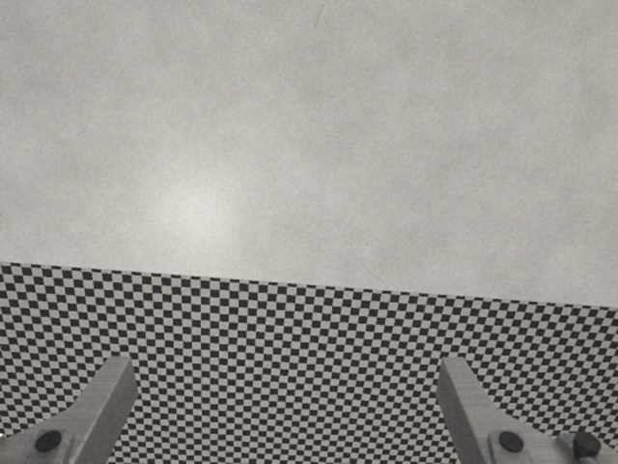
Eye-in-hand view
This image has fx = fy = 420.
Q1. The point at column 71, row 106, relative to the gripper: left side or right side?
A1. Left

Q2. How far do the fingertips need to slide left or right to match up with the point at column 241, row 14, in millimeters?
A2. 37 mm to the left

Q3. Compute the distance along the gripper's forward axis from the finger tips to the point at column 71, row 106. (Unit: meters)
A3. About 0.229 m

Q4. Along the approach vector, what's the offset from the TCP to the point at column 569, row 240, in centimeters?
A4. About 23.0 cm

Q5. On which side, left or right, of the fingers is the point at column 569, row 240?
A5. Right

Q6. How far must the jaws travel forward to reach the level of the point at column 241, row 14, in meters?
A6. About 0.231 m

